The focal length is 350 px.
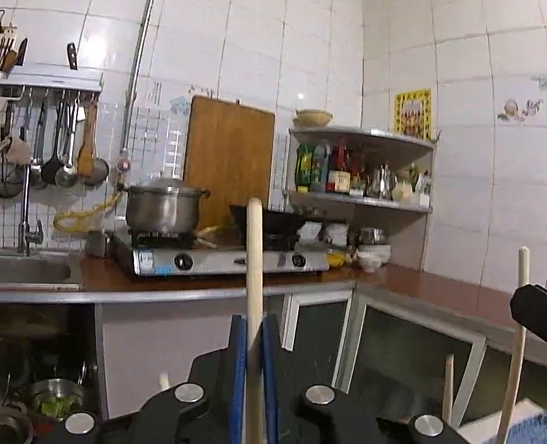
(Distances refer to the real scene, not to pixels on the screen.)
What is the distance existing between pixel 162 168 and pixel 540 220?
163.0 centimetres

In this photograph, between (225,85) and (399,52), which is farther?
(399,52)

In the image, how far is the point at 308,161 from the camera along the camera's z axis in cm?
175.0

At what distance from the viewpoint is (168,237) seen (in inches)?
43.41

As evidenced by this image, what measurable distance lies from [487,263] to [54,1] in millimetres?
2198

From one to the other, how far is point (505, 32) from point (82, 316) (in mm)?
2101

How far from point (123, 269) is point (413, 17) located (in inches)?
79.03

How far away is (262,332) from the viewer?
11.5 cm

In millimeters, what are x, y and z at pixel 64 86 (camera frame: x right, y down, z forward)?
(-749, -509, 1045)

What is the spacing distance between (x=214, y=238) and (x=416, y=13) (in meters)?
1.73

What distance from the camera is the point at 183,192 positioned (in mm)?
1069

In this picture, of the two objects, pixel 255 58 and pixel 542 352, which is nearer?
pixel 542 352

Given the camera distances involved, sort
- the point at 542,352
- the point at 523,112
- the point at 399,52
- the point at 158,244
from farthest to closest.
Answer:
the point at 399,52, the point at 523,112, the point at 158,244, the point at 542,352

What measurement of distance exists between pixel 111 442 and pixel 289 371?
1.97 inches

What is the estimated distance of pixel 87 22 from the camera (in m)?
1.14

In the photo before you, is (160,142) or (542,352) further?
(160,142)

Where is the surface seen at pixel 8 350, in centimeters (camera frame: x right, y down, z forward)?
(-93.9, 44.9, 92.4)

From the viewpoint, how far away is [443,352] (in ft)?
3.16

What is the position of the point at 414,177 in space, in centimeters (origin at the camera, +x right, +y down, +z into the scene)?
(69.4, -22.1, 161.9)

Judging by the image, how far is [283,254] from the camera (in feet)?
3.87

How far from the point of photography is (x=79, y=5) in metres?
1.10

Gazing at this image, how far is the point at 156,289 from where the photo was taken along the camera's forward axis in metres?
0.86

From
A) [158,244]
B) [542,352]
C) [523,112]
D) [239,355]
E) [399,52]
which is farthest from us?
[399,52]
